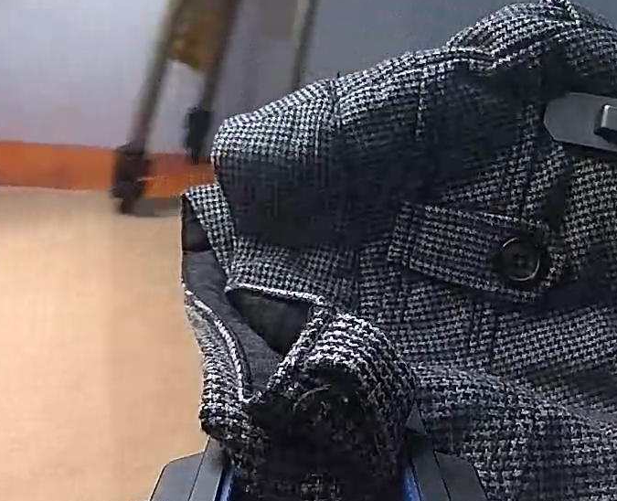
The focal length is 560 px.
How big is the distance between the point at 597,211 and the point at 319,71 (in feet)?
1.170

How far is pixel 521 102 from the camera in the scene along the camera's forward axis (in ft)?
0.583

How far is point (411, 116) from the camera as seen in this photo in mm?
175

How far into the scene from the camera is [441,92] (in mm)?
176

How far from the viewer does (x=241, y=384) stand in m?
0.106

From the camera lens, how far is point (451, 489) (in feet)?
0.279

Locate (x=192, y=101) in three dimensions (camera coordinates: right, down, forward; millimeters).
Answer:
(-100, -129, 469)

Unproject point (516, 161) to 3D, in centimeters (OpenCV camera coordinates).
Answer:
(6.9, -3.0, 17.7)

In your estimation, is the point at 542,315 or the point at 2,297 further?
the point at 2,297

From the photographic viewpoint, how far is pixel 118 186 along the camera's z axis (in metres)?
0.384

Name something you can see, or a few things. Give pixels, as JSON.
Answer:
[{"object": "pants", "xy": [523, 318]}]

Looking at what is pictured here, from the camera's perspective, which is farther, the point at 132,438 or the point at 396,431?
the point at 132,438

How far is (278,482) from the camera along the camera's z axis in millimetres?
95

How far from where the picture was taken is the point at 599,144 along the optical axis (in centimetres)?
16.2

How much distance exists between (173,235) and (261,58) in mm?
177

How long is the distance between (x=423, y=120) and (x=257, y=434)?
0.118m

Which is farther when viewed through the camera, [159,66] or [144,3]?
[144,3]

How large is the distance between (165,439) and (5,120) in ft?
1.068
